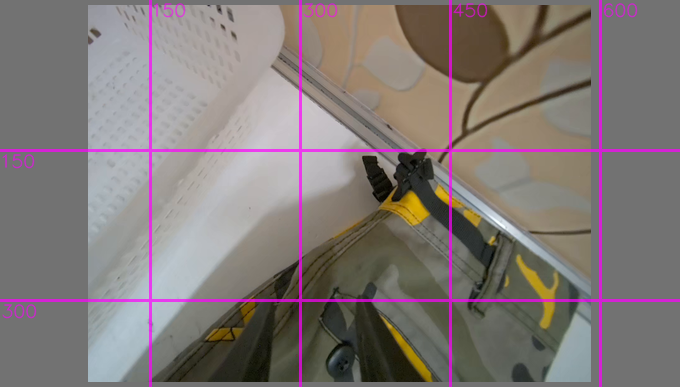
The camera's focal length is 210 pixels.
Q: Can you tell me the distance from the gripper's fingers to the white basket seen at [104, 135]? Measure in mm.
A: 263
